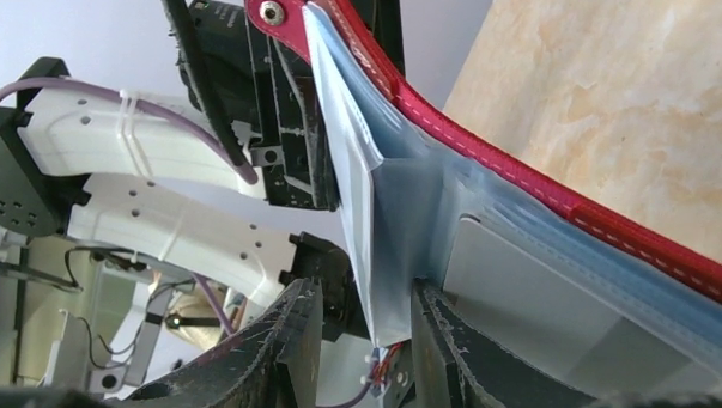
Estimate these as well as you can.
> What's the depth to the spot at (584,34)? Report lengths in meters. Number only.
0.394
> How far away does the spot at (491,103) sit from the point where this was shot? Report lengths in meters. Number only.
0.537
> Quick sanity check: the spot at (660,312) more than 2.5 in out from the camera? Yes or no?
yes
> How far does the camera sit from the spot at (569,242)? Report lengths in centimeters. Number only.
11.4
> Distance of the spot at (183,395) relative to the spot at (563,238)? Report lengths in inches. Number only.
3.4
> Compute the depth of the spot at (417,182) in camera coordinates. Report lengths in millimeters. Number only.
135
